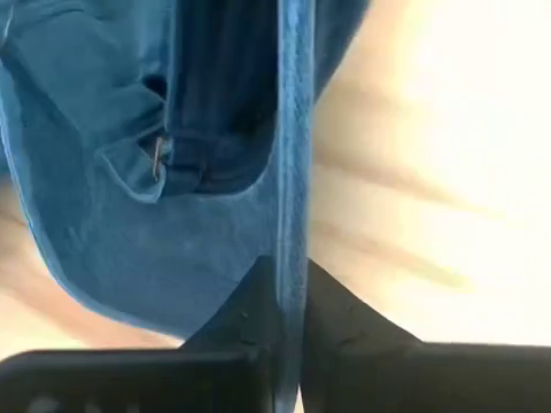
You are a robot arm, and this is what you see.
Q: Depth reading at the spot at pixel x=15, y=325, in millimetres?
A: 232 mm
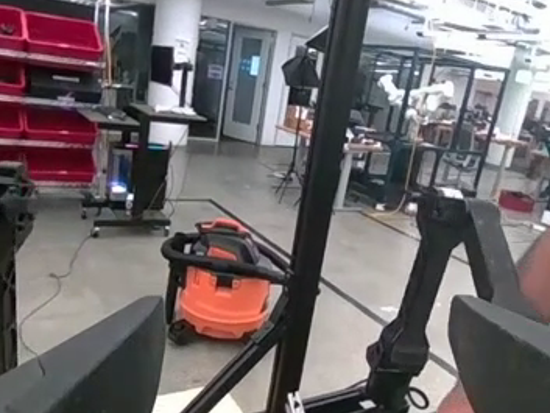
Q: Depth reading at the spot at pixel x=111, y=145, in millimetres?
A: 4230 mm
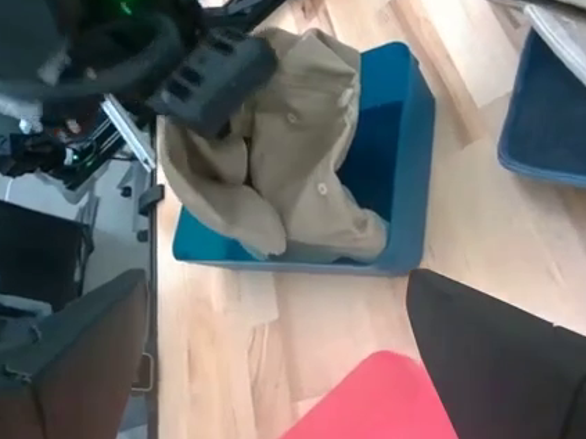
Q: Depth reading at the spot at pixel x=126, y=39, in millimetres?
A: 226 mm
